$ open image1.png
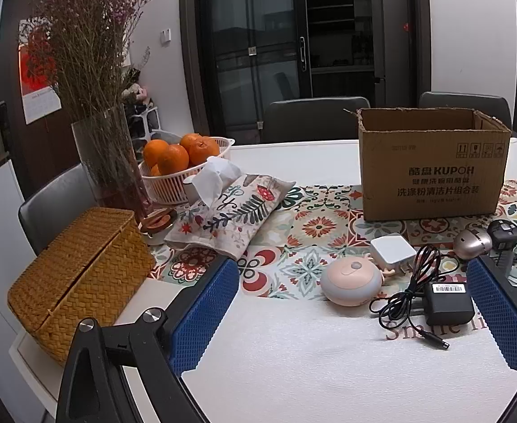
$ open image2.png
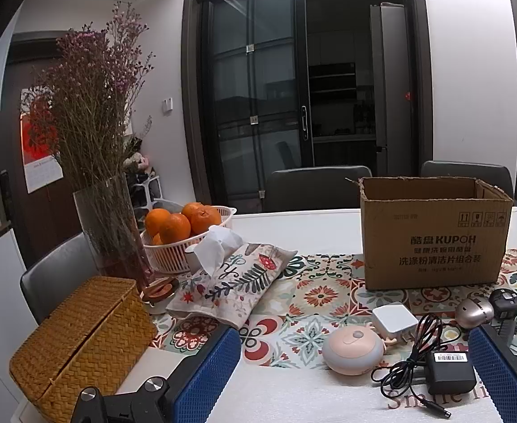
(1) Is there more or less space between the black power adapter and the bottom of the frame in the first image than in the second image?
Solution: more
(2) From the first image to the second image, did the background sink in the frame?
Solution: yes
